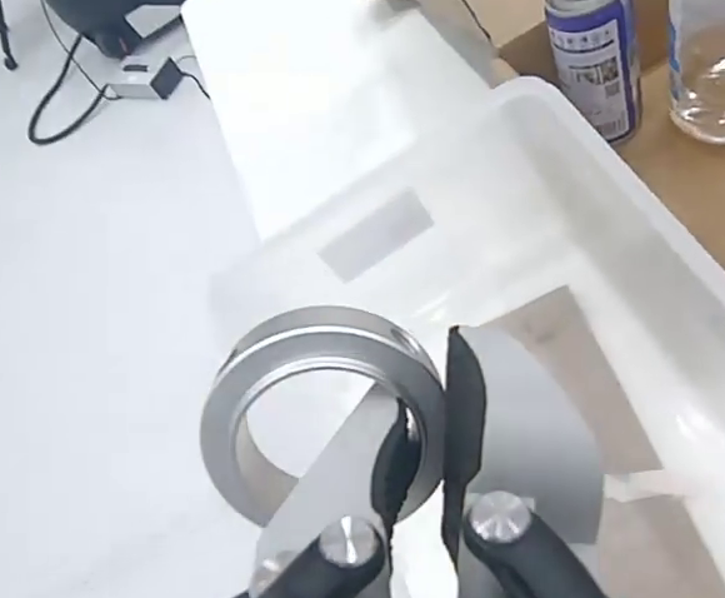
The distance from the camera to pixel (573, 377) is 11.9 in.
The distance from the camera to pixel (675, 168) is 13.4 in.
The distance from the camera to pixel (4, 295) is 80.3 in.
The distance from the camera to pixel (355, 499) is 3.7 in.
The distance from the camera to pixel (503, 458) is 3.6 in.
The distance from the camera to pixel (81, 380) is 65.4 in.
